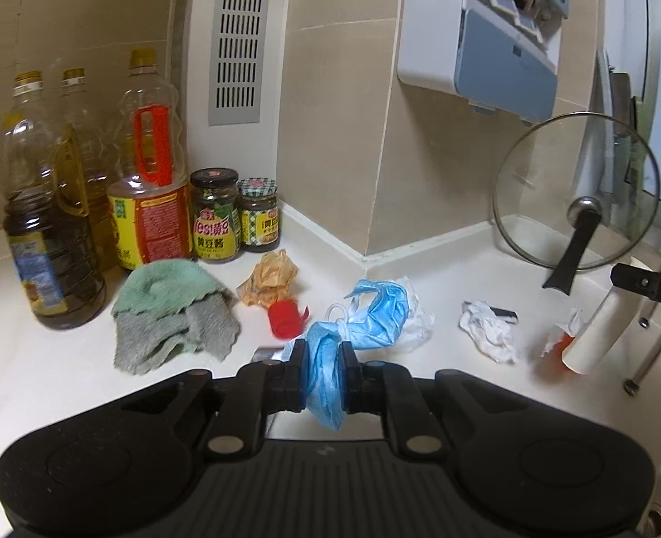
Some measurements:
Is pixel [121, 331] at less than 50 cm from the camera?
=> yes
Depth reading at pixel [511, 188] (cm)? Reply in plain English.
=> Looks like 58 cm.
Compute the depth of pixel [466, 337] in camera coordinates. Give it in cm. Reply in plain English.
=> Its depth is about 38 cm.
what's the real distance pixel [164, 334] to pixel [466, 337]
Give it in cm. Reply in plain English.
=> My estimate is 34 cm.
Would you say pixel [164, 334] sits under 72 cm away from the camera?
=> yes
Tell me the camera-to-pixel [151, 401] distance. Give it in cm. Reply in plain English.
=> Its depth is about 7 cm.
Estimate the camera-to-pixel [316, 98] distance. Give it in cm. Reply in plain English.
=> 40 cm, roughly.
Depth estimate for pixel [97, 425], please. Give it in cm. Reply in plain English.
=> Its depth is about 6 cm.
